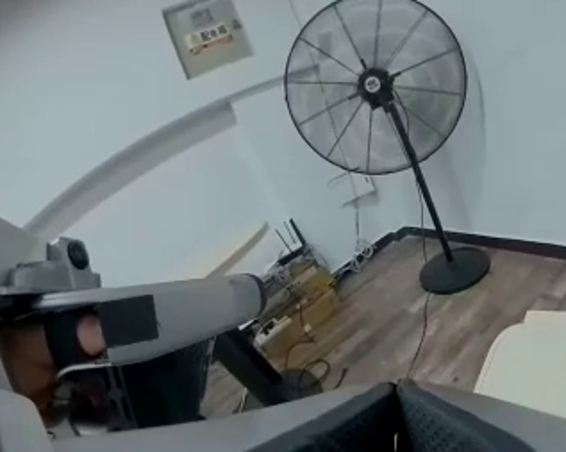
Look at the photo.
Q: Which has the lower depth value, the point at [156, 199] or the trash bin located at [541, 370]?
A: the trash bin located at [541, 370]
Q: Which one is more in the foreground, the point at [345, 25] or the point at [506, 302]?
A: the point at [506, 302]
Q: Which one is closer up, the point at [350, 315] or the point at [545, 299]?
A: the point at [545, 299]
Q: I want to know how far the point at [538, 277] is from the camera. (in cm)
A: 83.6cm
Q: From where this photo was taken, how far away is the point at [450, 338] (cm)?
A: 91.6cm
